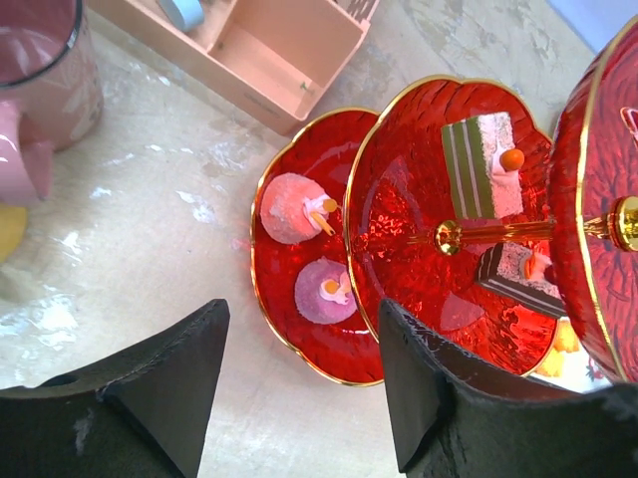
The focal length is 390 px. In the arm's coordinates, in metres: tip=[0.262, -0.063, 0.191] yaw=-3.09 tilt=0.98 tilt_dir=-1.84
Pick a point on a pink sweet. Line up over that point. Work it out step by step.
Pink sweet: at (320, 311)
Where the gripper would land: (214, 288)
Offset right in the picture ≈ 0.078 m
Offset up in the picture ≈ -0.018 m
Picture right, in the arm's axes = (cos(yaw), sin(yaw)) = (cos(-3.09), sin(-3.09)) = (-0.999, -0.052)
Picture up, in the arm's axes = (-sin(yaw), cos(yaw)) = (0.052, -0.999)
Move = offset right * picture right + offset up * picture up = 0.078 * (-0.999, -0.052) + (-0.018) * (0.052, -0.999) = (-0.079, 0.014) m
Target = tip + move = (0.262, -0.063) + (-0.079, 0.014) = (0.183, -0.049) m
Length of the move = sqrt((-0.079)^2 + 0.014^2) = 0.080 m
Lined up before the move (within 0.02 m)? 0.080 >= 0.02, so no
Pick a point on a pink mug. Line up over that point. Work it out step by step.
Pink mug: at (52, 102)
Where the gripper would land: (214, 288)
Offset right in the picture ≈ -0.098 m
Offset up in the picture ≈ 0.095 m
Picture right, in the arm's axes = (cos(yaw), sin(yaw)) = (cos(-3.09), sin(-3.09)) = (-0.999, -0.052)
Picture up, in the arm's axes = (-sin(yaw), cos(yaw)) = (0.052, -0.999)
Move = offset right * picture right + offset up * picture up = -0.098 * (-0.999, -0.052) + 0.095 * (0.052, -0.999) = (0.103, -0.090) m
Target = tip + move = (0.262, -0.063) + (0.103, -0.090) = (0.365, -0.153) m
Length of the move = sqrt(0.103^2 + (-0.090)^2) = 0.137 m
Lined up before the move (within 0.02 m)? 0.137 >= 0.02, so no
